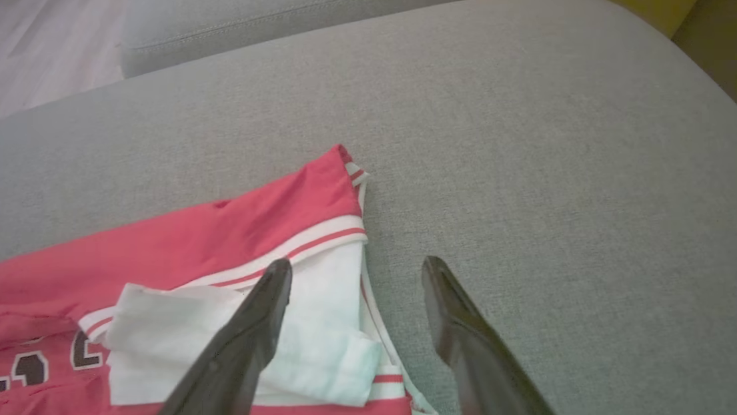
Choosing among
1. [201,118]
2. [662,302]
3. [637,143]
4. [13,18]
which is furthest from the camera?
[13,18]

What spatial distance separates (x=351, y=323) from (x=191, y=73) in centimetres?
31.9

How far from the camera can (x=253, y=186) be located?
0.767ft

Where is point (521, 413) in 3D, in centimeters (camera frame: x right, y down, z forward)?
(2.9, 3.8, 5.8)

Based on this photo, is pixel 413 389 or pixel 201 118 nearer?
pixel 413 389

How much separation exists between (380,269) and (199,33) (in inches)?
18.32

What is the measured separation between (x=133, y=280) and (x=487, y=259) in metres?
0.22

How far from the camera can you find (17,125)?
1.087 ft

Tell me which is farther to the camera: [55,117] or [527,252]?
[55,117]

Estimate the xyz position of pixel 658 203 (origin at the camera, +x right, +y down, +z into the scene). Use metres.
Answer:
(0.181, -0.002, 0.209)

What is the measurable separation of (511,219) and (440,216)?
43 mm

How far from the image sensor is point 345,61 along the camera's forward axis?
314mm

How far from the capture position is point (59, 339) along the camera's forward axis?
0.18 metres

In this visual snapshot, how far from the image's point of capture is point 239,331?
7.4 cm

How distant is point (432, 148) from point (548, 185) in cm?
7.9

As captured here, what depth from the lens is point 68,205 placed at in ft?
0.80

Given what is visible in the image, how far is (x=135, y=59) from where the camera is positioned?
48.0cm

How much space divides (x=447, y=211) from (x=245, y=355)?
16.6 centimetres

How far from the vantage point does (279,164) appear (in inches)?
9.57

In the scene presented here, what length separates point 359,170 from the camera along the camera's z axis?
226 mm

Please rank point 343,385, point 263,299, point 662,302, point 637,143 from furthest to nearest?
point 637,143, point 662,302, point 343,385, point 263,299

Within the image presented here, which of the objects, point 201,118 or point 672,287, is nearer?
point 672,287

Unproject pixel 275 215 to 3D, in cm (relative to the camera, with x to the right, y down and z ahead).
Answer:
(-5.7, 0.5, 19.8)
